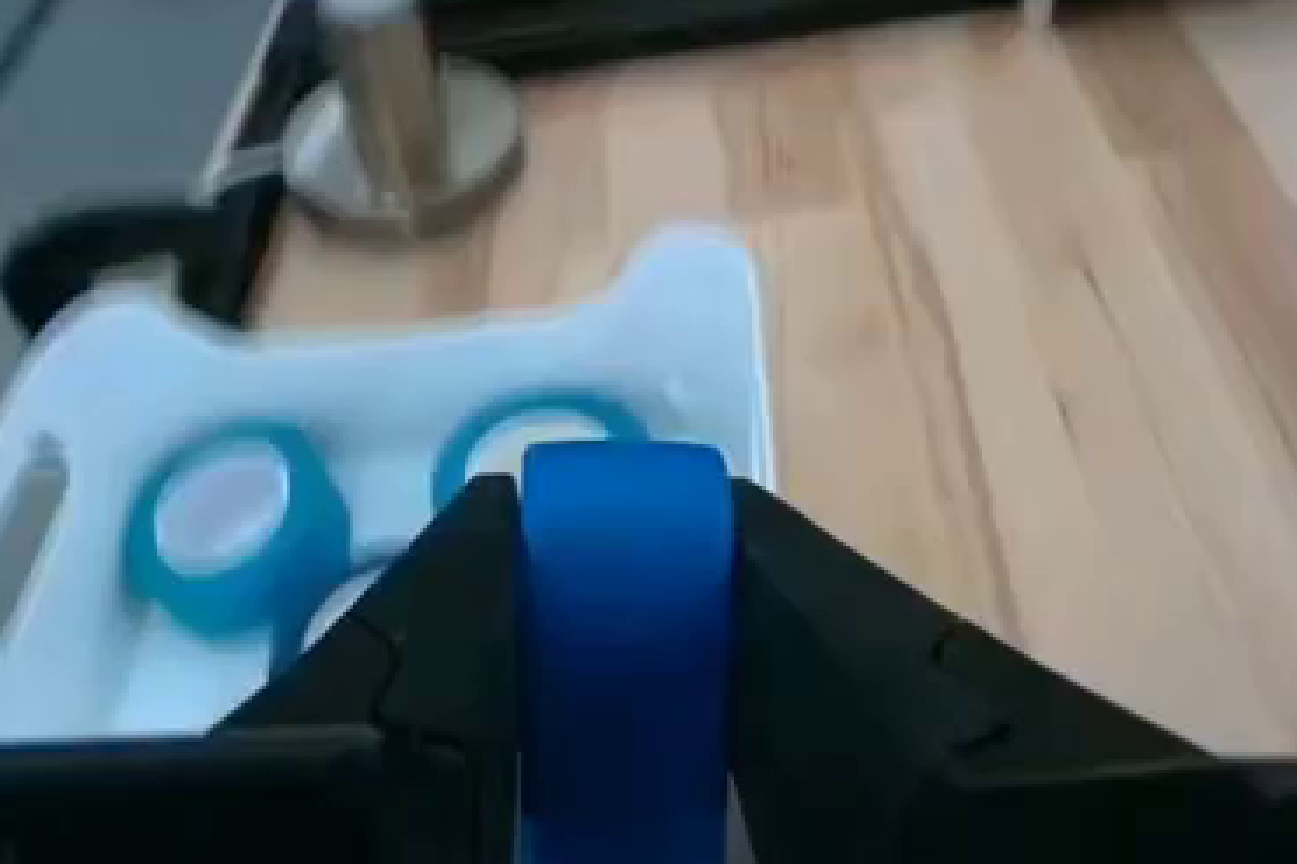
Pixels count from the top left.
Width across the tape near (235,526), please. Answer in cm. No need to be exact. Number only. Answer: 7
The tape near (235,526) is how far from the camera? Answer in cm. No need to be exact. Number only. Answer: 32
